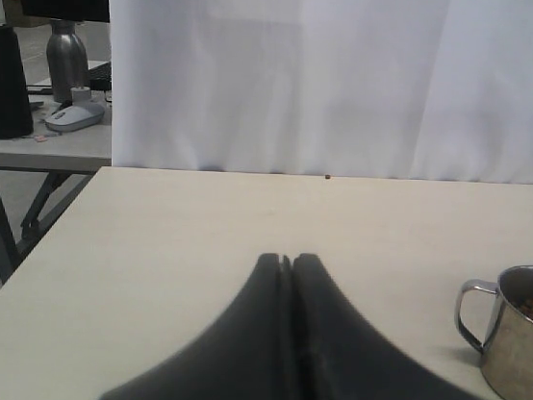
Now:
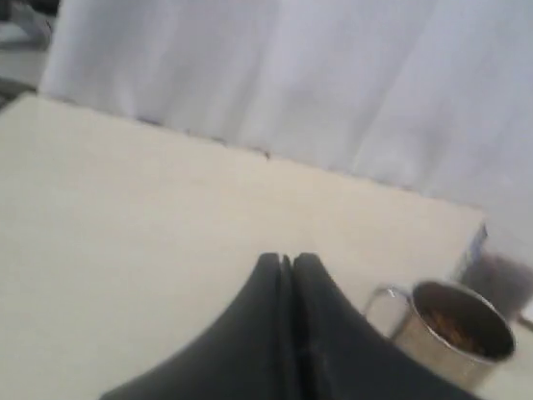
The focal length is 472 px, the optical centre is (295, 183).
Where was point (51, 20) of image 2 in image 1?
[108, 95]
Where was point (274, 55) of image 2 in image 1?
[313, 79]
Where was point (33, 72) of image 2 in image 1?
[105, 146]
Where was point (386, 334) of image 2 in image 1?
[482, 331]
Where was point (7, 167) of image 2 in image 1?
[95, 235]
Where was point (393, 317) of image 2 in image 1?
[489, 312]
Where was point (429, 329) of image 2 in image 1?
[526, 318]
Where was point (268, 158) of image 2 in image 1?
[328, 179]
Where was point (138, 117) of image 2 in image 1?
[200, 167]
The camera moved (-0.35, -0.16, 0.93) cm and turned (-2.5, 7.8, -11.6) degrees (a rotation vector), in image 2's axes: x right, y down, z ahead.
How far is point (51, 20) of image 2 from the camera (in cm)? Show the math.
Match in image 1: (108, 95)
Lens distortion: small
With the camera's turn undone = (108, 95) rotated by (2.5, -7.8, 11.6) degrees = (53, 22)
Parallax in x = 53 − 51 = 2 px, too small to triangulate
Depth ≈ 90.7 cm
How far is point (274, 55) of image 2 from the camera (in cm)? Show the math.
Match in image 1: (313, 79)
Lens distortion: small
With the camera's turn undone = (313, 79) rotated by (2.5, -7.8, 11.6) degrees = (272, 56)
Parallax in x = 272 − 274 = -2 px, too small to triangulate
Depth ≈ 60.4 cm
